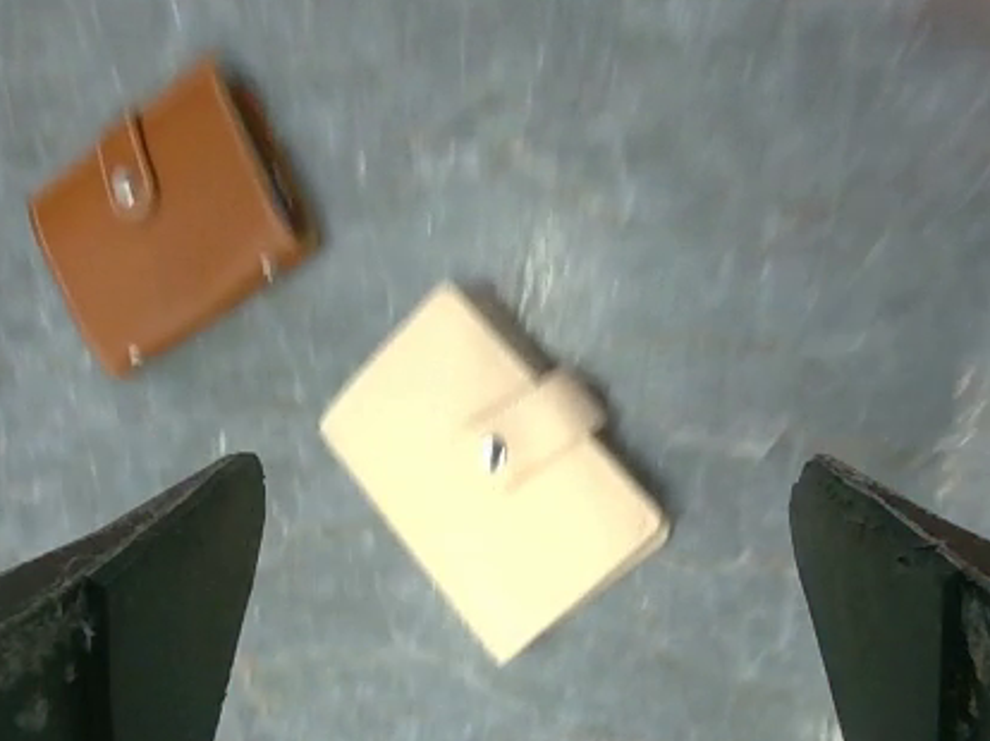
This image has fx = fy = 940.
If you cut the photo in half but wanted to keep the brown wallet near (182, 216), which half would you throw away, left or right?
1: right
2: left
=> 1
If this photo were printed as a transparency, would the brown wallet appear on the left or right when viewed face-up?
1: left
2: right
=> 1
